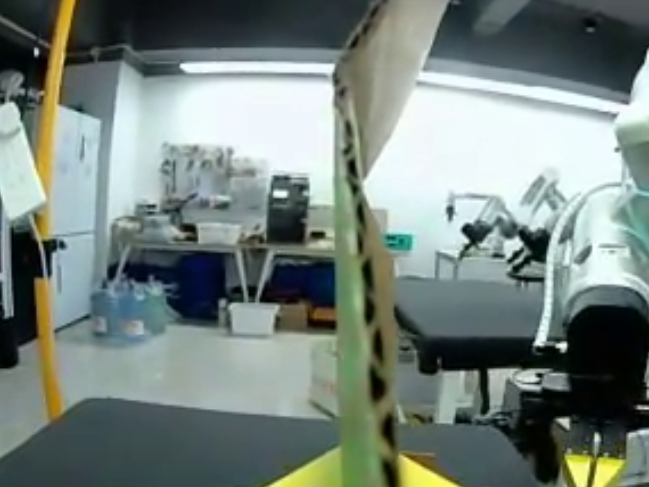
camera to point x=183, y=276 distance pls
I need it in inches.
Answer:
The camera is separated from point x=183, y=276 by 172.8 inches.
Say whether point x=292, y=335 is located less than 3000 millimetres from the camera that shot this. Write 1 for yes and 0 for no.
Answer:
0
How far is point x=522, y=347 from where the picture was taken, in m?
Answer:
Point x=522, y=347 lies at roughly 1.253 metres from the camera.
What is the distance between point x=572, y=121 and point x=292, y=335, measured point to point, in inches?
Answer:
The distance from point x=572, y=121 to point x=292, y=335 is 148.3 inches.
